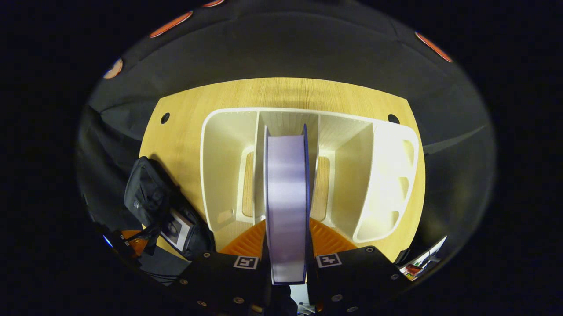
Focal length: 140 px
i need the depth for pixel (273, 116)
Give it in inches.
About 7.3 in from the camera.
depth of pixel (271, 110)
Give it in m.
About 0.175 m from the camera.
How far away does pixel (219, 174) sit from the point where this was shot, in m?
I'd estimate 0.243 m.
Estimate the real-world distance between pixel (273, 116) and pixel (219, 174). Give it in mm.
152 mm or so.
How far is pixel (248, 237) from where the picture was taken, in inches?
Pixel (248, 237) sits about 4.0 in away.
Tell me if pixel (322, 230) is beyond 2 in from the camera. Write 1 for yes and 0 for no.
1
